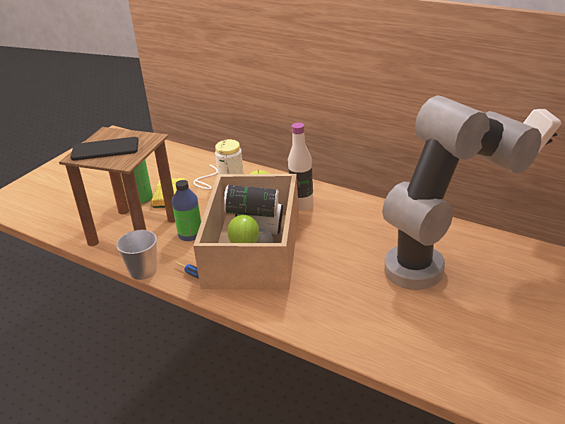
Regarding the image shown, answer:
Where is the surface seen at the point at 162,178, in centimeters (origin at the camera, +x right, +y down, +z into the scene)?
(-29.6, -8.3, 164.2)

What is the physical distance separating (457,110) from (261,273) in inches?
20.94

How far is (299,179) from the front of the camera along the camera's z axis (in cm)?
166.8

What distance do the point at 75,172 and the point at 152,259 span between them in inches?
10.72

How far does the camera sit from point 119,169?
1472 mm

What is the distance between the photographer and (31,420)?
2.032m

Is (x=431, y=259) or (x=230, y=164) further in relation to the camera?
(x=230, y=164)

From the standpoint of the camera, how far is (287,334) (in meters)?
1.348

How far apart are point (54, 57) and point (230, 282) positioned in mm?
3823

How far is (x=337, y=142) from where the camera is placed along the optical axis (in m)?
1.978

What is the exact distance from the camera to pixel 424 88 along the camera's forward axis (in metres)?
1.732

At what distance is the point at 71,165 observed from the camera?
4.963ft

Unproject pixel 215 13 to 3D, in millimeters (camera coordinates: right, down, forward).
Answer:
(-202, -594, 1988)

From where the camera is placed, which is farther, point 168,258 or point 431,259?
point 168,258

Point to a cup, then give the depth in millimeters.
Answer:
(142, 260), 1487 millimeters

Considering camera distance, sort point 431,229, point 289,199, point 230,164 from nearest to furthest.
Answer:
1. point 431,229
2. point 289,199
3. point 230,164

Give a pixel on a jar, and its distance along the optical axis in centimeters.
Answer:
(229, 157), 177.2 centimeters

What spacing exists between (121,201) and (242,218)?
413 millimetres

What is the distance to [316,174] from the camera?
2.089 meters
